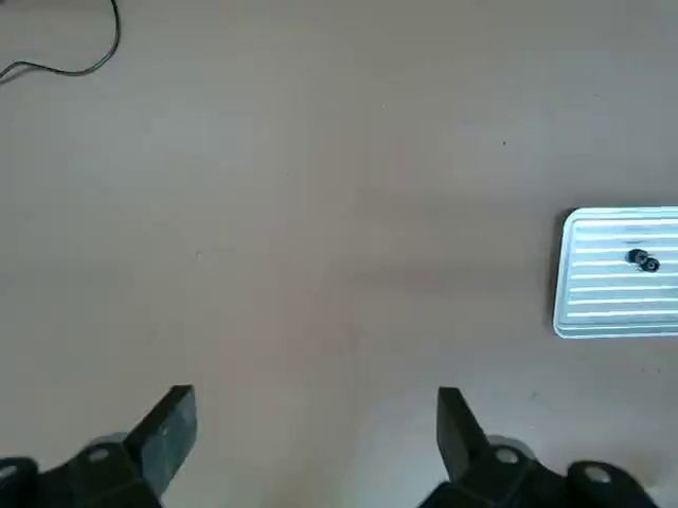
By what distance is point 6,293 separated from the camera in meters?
0.58

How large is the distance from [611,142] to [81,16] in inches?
28.40

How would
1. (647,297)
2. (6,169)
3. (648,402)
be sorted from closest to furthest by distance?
(6,169)
(647,297)
(648,402)

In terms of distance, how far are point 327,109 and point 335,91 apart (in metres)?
0.03

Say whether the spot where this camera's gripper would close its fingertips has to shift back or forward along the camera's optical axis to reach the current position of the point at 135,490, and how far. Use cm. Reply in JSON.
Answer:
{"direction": "back", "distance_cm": 7.9}

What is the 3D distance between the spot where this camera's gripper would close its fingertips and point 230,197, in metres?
0.45

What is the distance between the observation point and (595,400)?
2.174 ft

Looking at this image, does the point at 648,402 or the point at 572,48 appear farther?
the point at 648,402

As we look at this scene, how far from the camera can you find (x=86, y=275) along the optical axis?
0.58 metres

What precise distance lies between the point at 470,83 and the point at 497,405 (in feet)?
1.61

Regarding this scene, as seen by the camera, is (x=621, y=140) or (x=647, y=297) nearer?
(x=621, y=140)

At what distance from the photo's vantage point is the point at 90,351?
1.978 feet

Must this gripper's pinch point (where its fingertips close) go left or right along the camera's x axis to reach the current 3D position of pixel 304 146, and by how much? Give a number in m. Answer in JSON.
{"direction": "left", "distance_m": 0.041}

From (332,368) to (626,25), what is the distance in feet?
2.04

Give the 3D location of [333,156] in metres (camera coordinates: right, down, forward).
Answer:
(-0.010, -0.141, 0.559)

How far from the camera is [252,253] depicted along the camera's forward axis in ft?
1.91

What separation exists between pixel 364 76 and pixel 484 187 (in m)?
0.22

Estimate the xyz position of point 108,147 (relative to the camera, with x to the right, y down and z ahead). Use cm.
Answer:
(-30.9, -15.0, 54.3)

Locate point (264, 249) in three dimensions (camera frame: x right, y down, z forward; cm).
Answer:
(-10.8, -1.5, 58.3)

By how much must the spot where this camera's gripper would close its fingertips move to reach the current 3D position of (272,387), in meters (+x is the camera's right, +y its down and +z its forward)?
(-0.096, 0.146, 0.474)

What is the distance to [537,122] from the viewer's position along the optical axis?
56.2 cm

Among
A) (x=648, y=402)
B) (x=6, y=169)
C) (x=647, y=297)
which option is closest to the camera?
(x=6, y=169)

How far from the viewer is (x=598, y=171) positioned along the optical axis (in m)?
0.58

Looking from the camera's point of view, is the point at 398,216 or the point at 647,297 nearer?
the point at 398,216

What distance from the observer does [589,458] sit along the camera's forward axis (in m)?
0.69

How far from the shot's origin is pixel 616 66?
55.1 centimetres

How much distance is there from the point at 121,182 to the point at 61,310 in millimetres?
209
